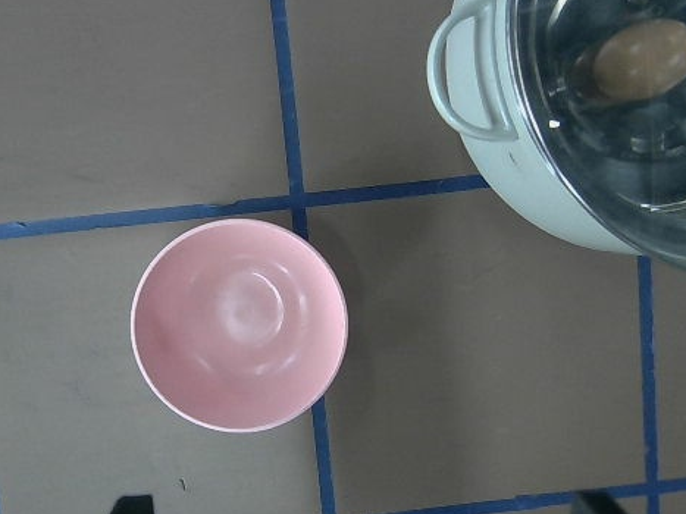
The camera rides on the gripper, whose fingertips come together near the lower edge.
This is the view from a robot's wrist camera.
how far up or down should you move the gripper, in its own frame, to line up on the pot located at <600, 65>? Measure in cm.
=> 15.1 centimetres up
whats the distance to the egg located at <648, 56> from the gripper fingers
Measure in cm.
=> ~34.2 centimetres
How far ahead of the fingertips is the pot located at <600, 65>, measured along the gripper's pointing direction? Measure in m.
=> ~0.263 metres
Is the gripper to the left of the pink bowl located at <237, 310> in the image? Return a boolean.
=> False
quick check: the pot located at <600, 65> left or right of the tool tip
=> Right
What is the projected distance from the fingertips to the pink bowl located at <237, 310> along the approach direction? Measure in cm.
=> ~30.4 centimetres
